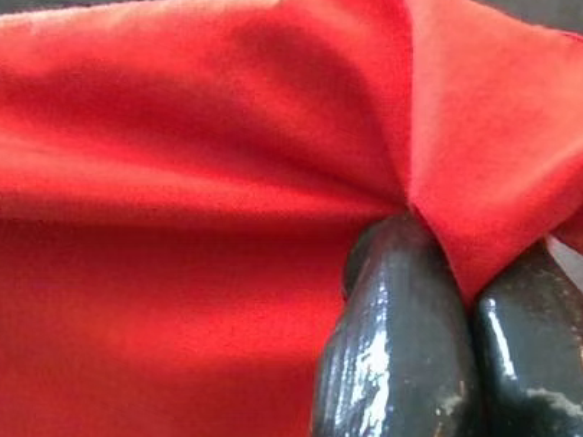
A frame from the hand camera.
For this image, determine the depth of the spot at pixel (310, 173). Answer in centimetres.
9.7 centimeters
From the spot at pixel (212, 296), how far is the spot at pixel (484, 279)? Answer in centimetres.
5.8 centimeters
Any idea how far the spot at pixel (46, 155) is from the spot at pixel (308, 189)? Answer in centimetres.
4.4 centimeters
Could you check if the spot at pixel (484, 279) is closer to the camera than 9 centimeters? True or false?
True
